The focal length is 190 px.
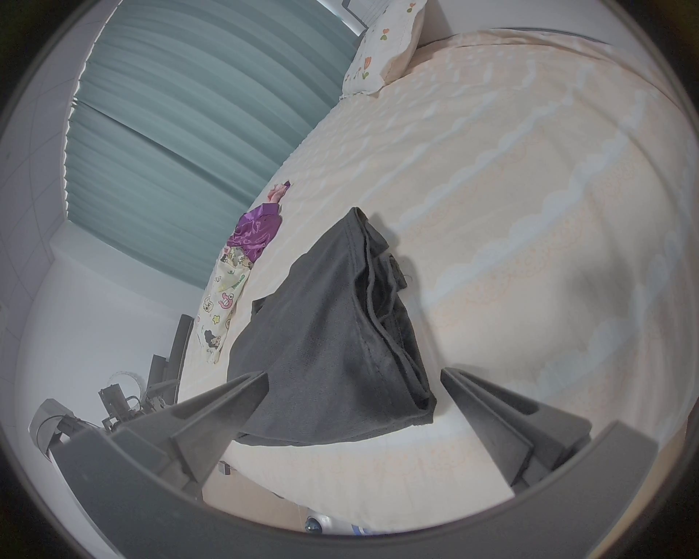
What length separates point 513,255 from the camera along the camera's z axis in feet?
0.288

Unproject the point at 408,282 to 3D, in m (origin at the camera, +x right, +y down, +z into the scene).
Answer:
(0.043, 0.002, 0.135)

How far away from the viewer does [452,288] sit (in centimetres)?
11.0

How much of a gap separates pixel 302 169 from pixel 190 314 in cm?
269.0

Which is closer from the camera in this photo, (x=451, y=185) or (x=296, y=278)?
(x=451, y=185)

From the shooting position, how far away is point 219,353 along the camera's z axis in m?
0.410

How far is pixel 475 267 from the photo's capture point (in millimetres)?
104

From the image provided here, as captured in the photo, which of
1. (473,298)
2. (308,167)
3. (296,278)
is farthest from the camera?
(308,167)

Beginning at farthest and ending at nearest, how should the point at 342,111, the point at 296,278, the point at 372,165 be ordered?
the point at 342,111
the point at 372,165
the point at 296,278

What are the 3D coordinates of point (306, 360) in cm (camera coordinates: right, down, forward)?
(-3.0, 5.7, 12.7)

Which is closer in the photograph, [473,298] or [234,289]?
[473,298]

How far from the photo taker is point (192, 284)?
2.262 meters

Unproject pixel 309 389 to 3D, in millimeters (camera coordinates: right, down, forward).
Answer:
(-27, 76, 118)

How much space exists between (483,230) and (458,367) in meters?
0.088

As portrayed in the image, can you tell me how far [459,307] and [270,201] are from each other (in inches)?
24.80

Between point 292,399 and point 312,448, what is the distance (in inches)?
2.14

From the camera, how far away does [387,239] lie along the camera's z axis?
16.8 centimetres

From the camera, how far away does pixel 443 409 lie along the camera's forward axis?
8.3 centimetres

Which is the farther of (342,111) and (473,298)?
(342,111)

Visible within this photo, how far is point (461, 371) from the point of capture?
0.266 ft

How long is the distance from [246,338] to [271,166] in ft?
5.264

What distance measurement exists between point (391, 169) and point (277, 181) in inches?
31.06

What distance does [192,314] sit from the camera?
211.3 cm
